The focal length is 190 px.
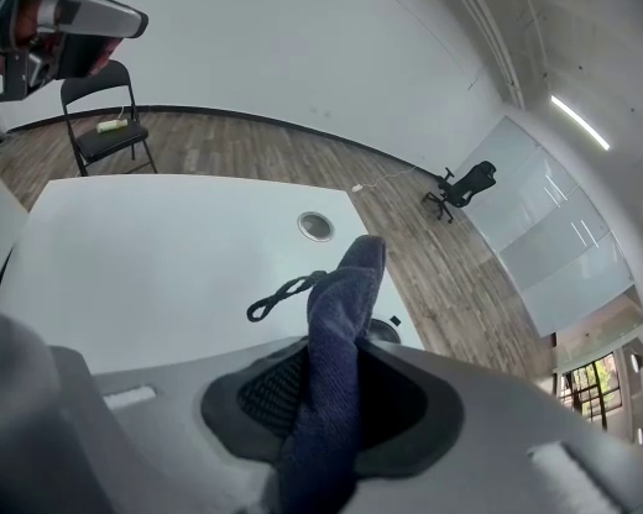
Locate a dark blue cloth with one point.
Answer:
(339,308)

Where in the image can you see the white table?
[155,245]

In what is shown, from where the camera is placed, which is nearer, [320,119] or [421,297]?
[421,297]

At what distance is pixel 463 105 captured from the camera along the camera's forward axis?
2.078 metres

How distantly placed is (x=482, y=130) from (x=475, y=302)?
11.626ft

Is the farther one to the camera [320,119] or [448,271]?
[320,119]

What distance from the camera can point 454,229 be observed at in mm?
2451

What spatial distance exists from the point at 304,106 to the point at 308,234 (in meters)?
2.422

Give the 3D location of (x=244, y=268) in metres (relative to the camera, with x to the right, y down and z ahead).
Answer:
(-0.093, 0.014, 0.218)

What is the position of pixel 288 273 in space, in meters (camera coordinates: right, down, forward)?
(-0.042, 0.021, 0.237)

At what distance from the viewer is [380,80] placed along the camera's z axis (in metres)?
1.724

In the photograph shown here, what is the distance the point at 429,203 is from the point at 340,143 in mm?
1624

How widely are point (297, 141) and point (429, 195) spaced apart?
6.937ft

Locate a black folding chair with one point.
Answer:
(105,121)

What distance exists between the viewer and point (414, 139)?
2.643 m

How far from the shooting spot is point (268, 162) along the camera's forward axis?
155.5 cm

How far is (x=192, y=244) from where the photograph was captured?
0.206 meters

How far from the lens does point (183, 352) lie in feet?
0.482

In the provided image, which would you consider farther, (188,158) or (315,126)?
(315,126)

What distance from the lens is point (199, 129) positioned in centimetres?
143.5
